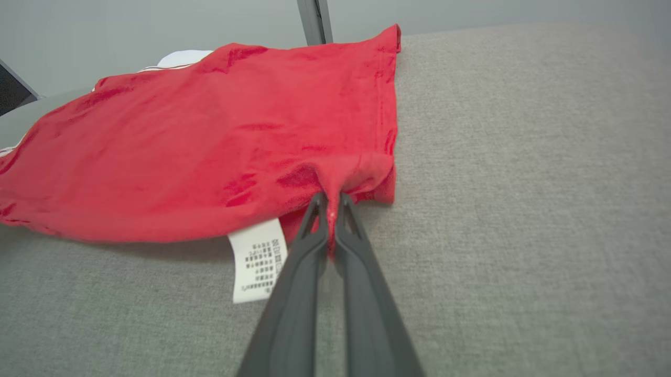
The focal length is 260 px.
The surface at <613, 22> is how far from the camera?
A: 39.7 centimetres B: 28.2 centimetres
B
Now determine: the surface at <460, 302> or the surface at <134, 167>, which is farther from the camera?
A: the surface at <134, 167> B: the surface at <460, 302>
A
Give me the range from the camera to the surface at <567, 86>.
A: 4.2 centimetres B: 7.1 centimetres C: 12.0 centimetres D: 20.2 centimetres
D
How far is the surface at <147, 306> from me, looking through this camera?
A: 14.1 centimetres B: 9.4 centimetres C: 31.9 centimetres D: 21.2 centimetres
A
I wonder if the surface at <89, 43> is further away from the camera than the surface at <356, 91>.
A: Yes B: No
A
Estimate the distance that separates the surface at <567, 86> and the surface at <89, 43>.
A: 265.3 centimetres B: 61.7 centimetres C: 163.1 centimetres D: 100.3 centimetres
D
